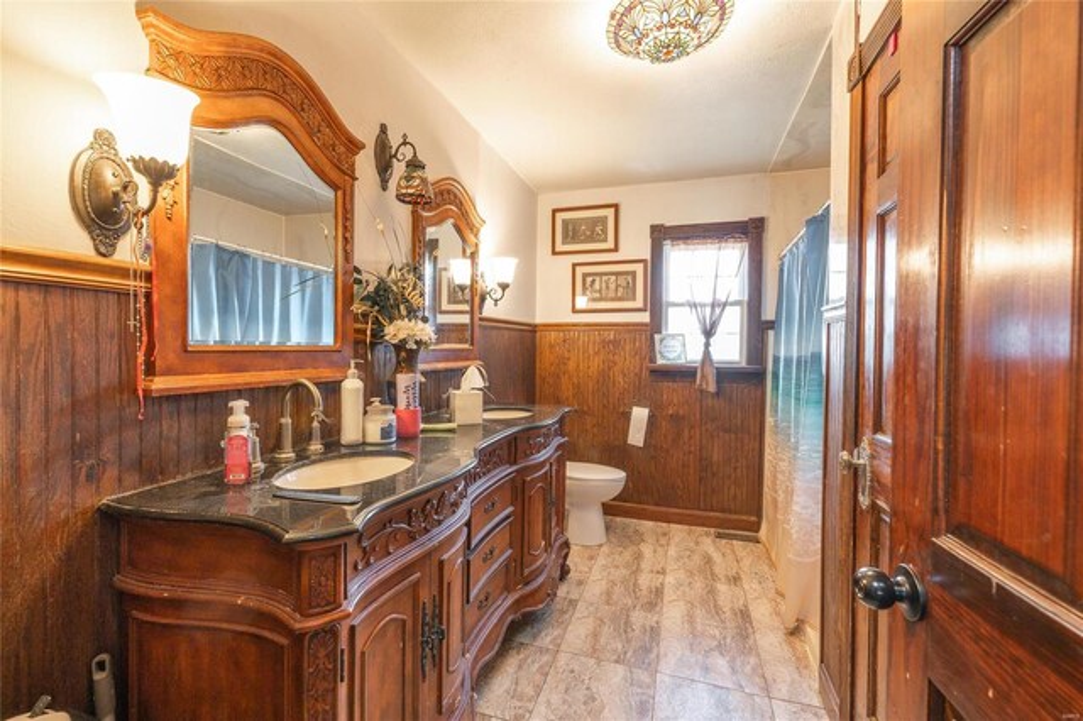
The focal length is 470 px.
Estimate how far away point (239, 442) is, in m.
1.13
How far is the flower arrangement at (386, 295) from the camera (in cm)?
177.6
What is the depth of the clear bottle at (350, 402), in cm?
153.2
